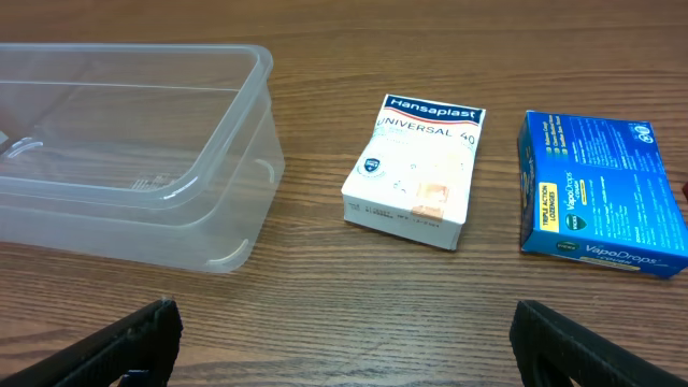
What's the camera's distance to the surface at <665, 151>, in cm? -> 26.6 cm or so.
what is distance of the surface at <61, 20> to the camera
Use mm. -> It's roughly 560 mm from the lens.
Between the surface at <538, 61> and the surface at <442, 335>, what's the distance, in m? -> It comes to 0.302 m.
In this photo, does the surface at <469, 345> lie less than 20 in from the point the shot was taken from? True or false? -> true
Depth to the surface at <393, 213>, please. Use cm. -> I'd estimate 22.1 cm.
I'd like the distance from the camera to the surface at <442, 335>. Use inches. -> The surface at <442, 335> sits about 7.8 in away.
